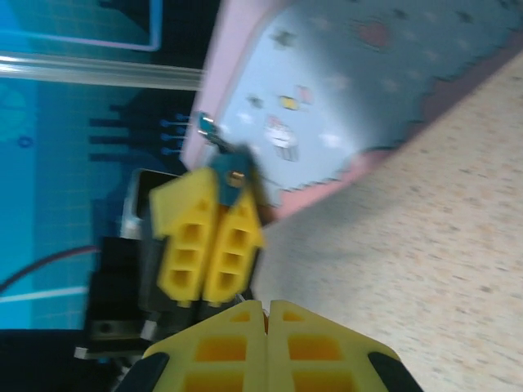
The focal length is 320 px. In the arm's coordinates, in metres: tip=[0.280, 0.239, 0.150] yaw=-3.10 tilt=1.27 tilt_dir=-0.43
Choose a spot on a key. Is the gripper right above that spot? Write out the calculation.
Key: pixel (265, 321)
Where the gripper would land: right of the picture
Gap right in the picture ≈ 0.014 m (measured in the arm's xy plane; from this camera angle, the point appears left of the landing spot)
Gap up in the picture ≈ 0.005 m
Picture right, in the arm's axes = (cos(yaw), sin(yaw)) = (cos(-3.10), sin(-3.10)) = (-0.999, -0.042)
Picture up, in the arm's axes = (-sin(yaw), cos(yaw)) = (0.042, -0.999)
Move = gap right × picture right + gap up × picture up = 0.014 × (-0.999, -0.042) + 0.005 × (0.042, -0.999) = (-0.014, -0.006) m
Goal = tip + move = (0.280, 0.239) + (-0.014, -0.006) = (0.266, 0.233) m
Distance to move = √((-0.014)² + (-0.006)²) = 0.015 m
Lined up (within 0.02 m)? 0.015 < 0.02, so yes
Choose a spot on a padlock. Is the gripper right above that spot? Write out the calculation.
Padlock: pixel (233, 172)
Where the gripper would land: right of the picture
Gap right in the picture ≈ -0.056 m
Gap up in the picture ≈ 0.046 m
Picture right, in the arm's axes = (cos(yaw), sin(yaw)) = (cos(-3.10), sin(-3.10)) = (-0.999, -0.042)
Picture up, in the arm's axes = (-sin(yaw), cos(yaw)) = (0.042, -0.999)
Move = gap right × picture right + gap up × picture up = -0.056 × (-0.999, -0.042) + 0.046 × (0.042, -0.999) = (0.058, -0.044) m
Goal = tip + move = (0.280, 0.239) + (0.058, -0.044) = (0.338, 0.195) m
Distance to move = √(0.058² + (-0.044)²) = 0.073 m
Lined up (within 0.02 m)? 0.073 ≥ 0.02, so no
